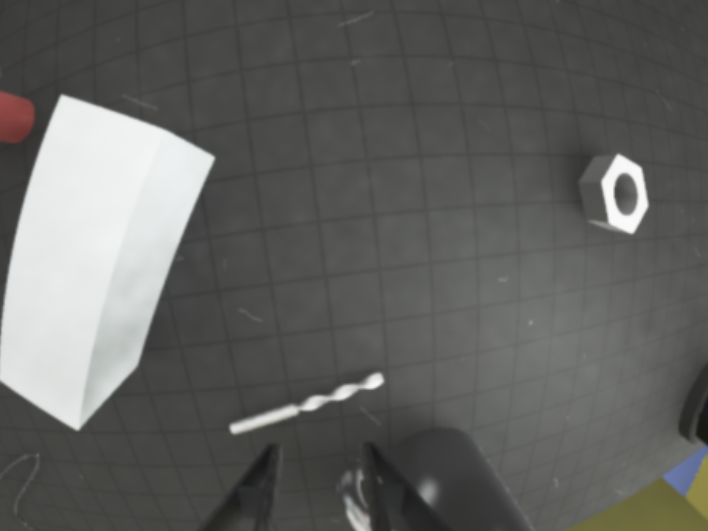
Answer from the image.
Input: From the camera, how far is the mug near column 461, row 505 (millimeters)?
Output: 131
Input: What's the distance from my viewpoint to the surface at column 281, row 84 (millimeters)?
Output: 152
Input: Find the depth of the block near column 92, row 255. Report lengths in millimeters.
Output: 93
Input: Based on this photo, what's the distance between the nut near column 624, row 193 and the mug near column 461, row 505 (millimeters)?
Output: 192
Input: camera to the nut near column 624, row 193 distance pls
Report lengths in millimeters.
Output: 177
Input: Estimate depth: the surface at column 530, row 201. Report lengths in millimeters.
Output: 178
